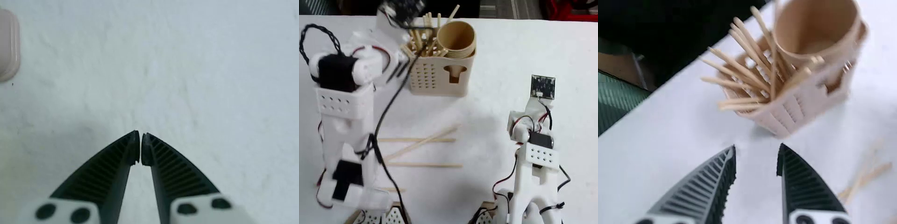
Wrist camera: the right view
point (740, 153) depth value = 37.5 centimetres
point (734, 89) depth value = 25.0 centimetres
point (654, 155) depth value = 45.1 centimetres
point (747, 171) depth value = 36.1 centimetres
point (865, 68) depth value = 32.5 centimetres
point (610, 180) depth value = 48.6 centimetres
